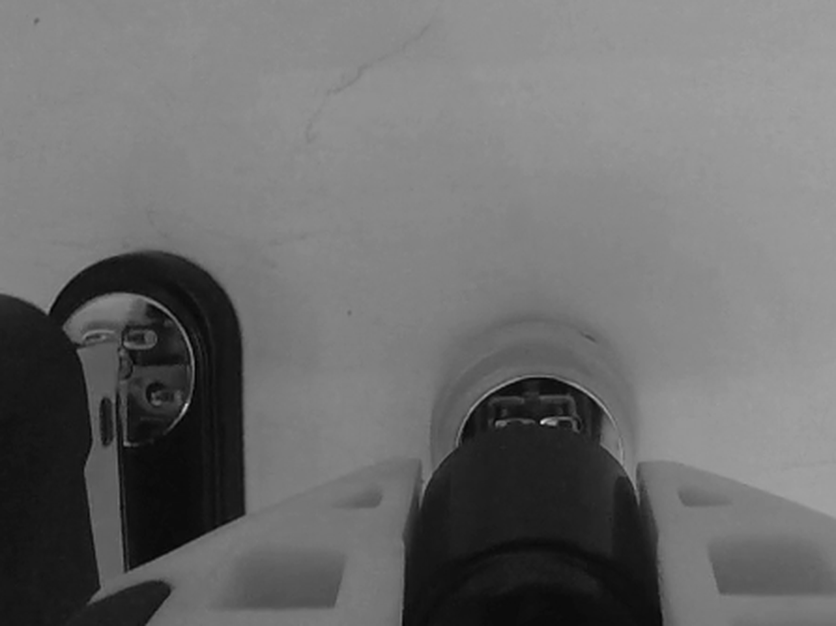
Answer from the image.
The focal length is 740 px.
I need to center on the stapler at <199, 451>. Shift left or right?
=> left
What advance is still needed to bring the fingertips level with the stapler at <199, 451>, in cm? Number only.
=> 3
